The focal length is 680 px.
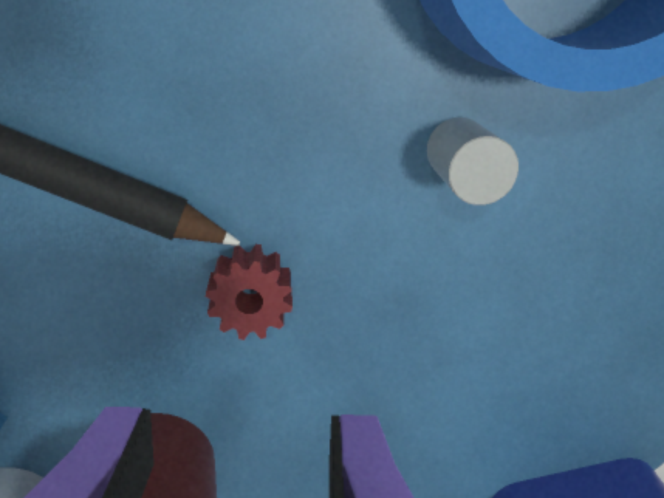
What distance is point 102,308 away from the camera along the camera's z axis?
10.50 inches

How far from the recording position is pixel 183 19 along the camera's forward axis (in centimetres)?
23.2

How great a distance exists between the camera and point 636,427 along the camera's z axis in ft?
1.000

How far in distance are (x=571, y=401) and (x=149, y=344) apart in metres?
0.184

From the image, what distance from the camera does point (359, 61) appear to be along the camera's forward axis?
9.50 inches

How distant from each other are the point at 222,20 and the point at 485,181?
10.4 cm

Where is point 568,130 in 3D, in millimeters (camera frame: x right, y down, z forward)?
(87, -43, 255)

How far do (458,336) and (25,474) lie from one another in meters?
0.199

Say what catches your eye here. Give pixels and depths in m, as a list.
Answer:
- cylinder [472,161]: 0.219 m
- marker [23,158]: 0.229 m
- gear [249,305]: 0.259 m

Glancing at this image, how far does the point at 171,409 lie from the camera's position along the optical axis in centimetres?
28.5

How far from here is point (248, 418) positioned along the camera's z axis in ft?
0.950

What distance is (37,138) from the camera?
0.242m

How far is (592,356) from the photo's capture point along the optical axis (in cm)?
29.0

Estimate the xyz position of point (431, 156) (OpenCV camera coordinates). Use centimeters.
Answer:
(3.5, -3.3, 24.7)
